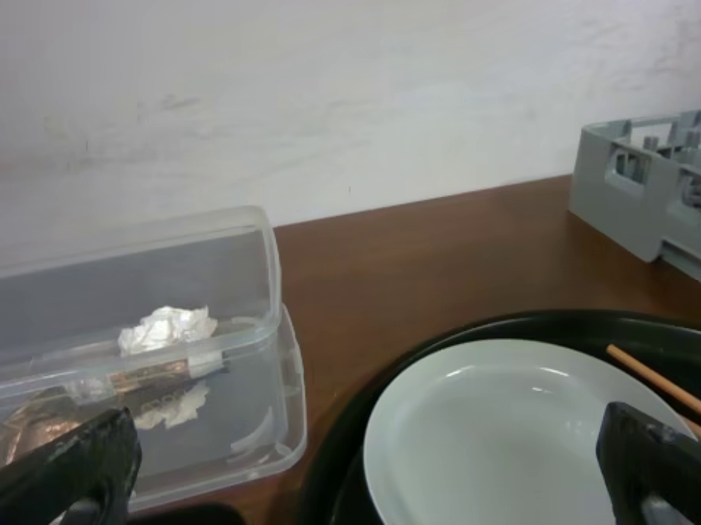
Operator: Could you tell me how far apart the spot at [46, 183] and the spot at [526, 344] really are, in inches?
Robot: Approx. 21.2 inches.
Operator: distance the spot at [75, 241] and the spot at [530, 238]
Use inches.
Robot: Approx. 21.2 inches.
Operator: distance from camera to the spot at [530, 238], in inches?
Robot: Approx. 21.0 inches.
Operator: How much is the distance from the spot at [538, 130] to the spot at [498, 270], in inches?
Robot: Approx. 11.3 inches.
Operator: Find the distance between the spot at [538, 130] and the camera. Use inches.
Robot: Approx. 25.9 inches.
